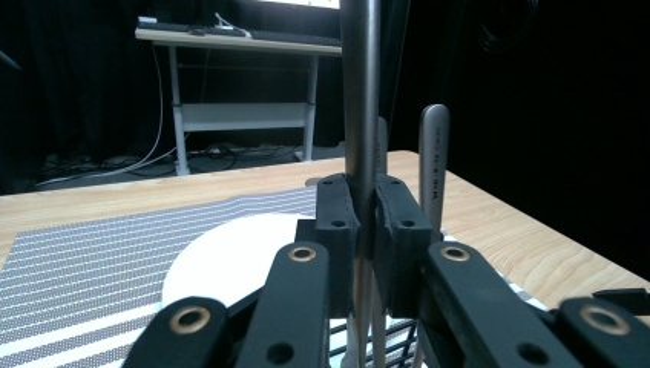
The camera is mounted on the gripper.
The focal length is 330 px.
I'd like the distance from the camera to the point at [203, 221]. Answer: 39.0 centimeters
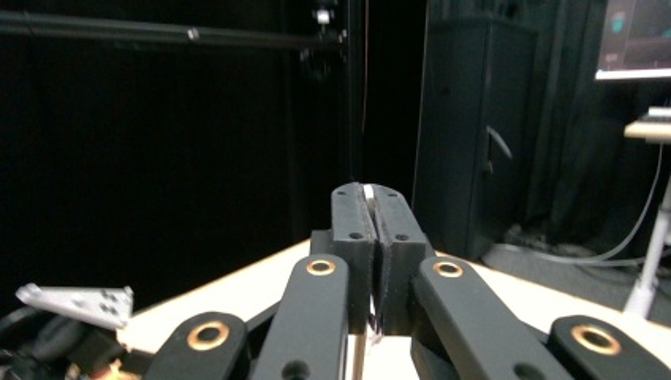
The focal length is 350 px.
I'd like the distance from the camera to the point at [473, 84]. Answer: 138.8 centimeters
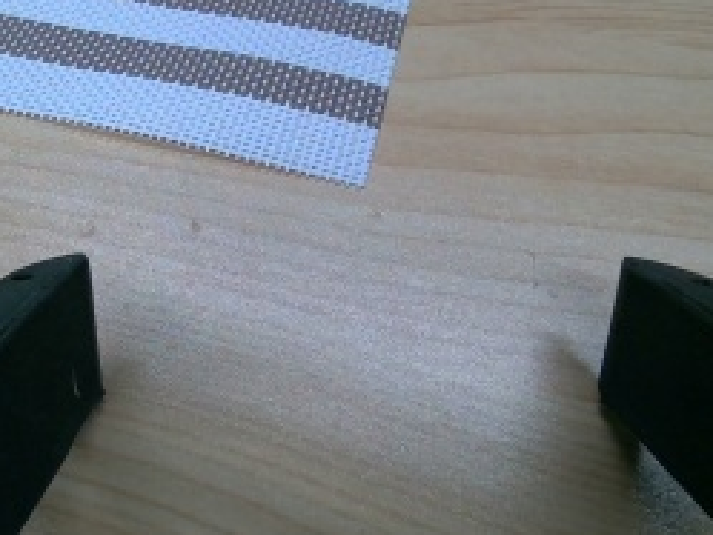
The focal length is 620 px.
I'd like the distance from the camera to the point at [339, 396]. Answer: 10.1 centimeters
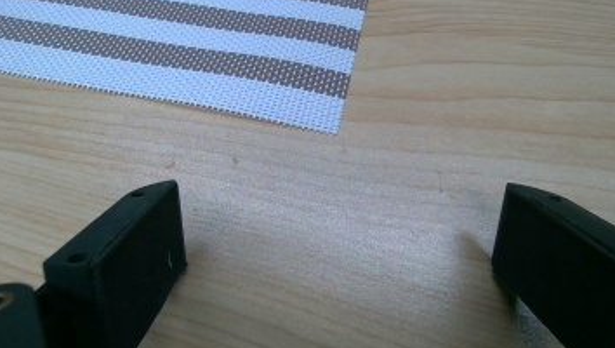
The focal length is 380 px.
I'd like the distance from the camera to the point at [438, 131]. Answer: 12.1 centimeters
